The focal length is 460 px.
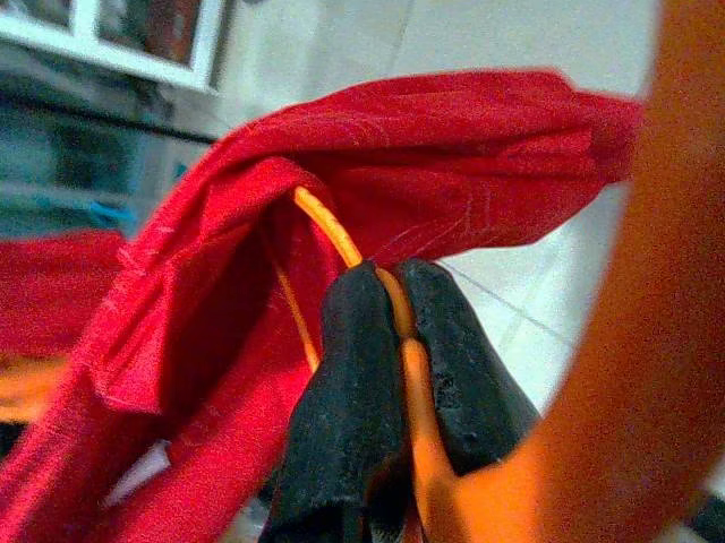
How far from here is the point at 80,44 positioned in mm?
1166

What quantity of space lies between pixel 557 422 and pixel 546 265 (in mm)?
737

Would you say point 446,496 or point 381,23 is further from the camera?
point 381,23

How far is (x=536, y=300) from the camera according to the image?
76.3 centimetres

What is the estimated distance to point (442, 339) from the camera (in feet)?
0.221

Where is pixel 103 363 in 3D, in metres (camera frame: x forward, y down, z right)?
(0.145, 0.031, -0.082)

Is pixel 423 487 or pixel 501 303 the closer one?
pixel 423 487

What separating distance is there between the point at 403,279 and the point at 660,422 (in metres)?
0.045

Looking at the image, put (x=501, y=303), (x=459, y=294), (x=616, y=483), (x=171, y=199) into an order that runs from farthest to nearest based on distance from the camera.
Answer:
(x=501, y=303), (x=171, y=199), (x=459, y=294), (x=616, y=483)

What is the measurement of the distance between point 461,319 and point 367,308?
1.5cm

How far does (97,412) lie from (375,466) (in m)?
0.133

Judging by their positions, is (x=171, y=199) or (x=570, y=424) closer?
(x=570, y=424)

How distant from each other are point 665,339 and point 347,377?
4.0 cm

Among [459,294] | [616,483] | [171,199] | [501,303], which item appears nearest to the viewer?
[616,483]

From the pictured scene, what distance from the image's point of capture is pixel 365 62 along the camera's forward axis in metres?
0.972

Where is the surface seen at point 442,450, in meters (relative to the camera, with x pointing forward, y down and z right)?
(0.060, 0.024, 0.011)

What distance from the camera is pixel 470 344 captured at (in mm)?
67

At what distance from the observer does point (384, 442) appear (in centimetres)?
5.7

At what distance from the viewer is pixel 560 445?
61 mm

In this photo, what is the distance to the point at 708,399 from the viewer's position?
0.180 feet

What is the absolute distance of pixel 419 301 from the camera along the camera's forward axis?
0.076m

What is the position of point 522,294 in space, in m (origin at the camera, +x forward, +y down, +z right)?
(0.780, 0.046, 0.273)

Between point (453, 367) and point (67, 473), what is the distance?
15.7 cm
